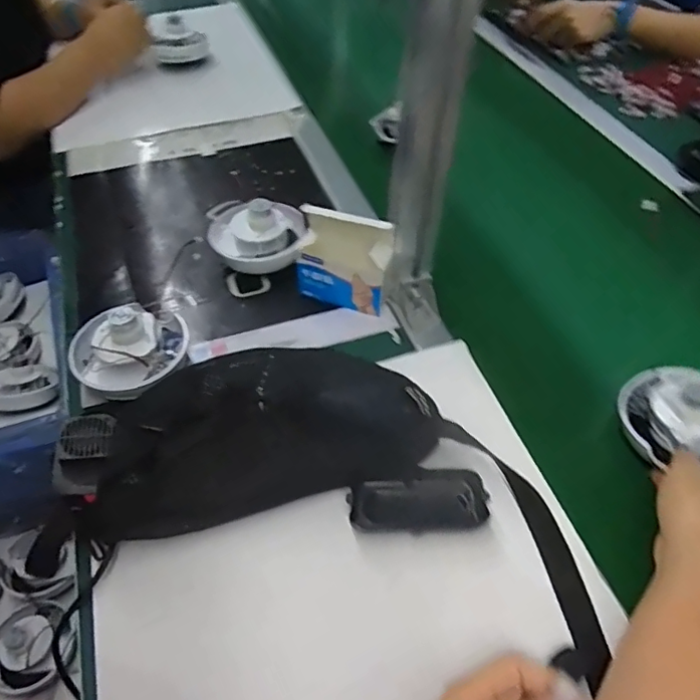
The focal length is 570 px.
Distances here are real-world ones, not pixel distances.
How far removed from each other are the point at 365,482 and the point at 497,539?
11.5 cm

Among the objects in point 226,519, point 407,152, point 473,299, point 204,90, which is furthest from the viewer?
point 204,90

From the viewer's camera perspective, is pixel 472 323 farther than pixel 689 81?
No

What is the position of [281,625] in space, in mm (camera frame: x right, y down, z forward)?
(-52, 210, 434)

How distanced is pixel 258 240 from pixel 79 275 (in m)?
0.22

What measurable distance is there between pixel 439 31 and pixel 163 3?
1.19 metres

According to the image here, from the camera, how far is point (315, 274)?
0.61m

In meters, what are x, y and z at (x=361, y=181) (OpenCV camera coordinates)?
(0.041, -0.645, 2.198)

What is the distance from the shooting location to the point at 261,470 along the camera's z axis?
46.9cm

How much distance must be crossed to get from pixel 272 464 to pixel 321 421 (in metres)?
0.05

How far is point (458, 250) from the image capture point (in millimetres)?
678

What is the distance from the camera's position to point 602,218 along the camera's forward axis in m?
0.68

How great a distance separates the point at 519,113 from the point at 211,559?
50.1 cm

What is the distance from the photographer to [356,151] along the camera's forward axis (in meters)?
2.13

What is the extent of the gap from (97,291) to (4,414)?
12.72 inches

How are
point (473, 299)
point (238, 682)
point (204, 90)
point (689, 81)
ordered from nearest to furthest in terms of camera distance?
point (238, 682) < point (473, 299) < point (689, 81) < point (204, 90)

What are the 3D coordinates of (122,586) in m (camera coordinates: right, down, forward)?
(-0.175, 0.181, 0.434)

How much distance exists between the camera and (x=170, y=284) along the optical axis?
26.15 inches

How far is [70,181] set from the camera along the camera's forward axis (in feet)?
2.75

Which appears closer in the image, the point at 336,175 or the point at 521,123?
the point at 521,123

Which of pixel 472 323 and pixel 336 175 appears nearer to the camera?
pixel 472 323

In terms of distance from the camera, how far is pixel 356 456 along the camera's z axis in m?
0.49

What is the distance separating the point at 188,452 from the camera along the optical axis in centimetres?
45.3
